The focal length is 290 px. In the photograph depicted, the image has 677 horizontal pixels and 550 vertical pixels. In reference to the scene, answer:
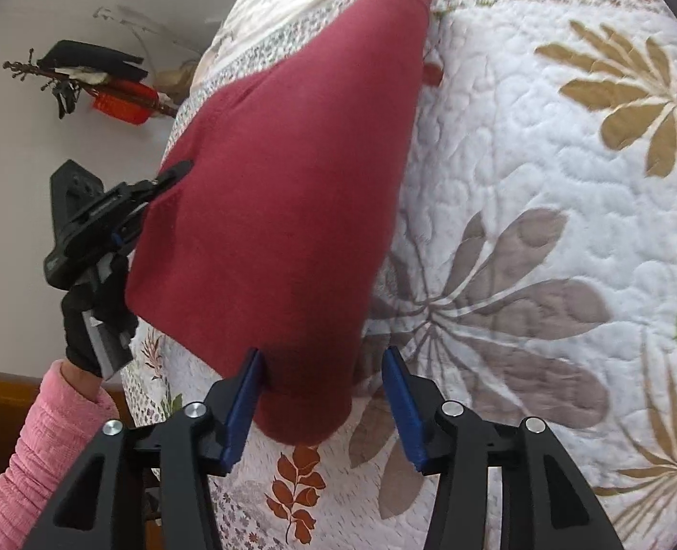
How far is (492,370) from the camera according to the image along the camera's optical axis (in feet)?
0.385

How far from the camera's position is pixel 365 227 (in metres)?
0.132

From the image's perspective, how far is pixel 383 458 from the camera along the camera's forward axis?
5.62 inches

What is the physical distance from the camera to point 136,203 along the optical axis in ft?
0.684

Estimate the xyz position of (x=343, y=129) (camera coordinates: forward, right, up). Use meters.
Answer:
(0.129, 0.003, 0.070)

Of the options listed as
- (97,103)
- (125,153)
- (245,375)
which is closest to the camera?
(245,375)

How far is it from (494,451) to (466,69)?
209mm

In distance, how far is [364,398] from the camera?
0.160m

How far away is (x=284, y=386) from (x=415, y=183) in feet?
0.438

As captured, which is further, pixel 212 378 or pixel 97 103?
pixel 97 103

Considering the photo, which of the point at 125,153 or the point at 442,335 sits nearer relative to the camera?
the point at 442,335

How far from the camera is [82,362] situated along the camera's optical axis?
7.81 inches

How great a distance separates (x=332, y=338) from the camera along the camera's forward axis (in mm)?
131

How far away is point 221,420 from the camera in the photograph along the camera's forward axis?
7.5cm

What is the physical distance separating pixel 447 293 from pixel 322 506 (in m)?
0.168

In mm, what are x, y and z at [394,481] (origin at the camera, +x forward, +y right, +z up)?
(134, 33, -116)

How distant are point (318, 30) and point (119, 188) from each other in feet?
1.012
